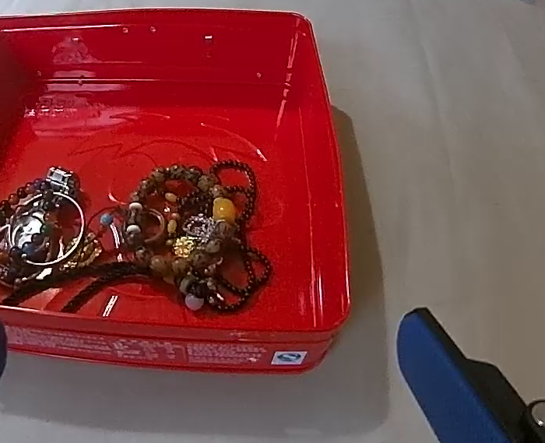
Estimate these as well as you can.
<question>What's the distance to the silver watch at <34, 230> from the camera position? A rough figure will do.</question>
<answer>Looks like 26 cm.</answer>
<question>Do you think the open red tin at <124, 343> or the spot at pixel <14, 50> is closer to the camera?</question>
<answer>The open red tin at <124, 343> is closest.</answer>
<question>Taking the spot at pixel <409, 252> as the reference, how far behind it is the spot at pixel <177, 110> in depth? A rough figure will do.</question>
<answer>5 cm behind.</answer>
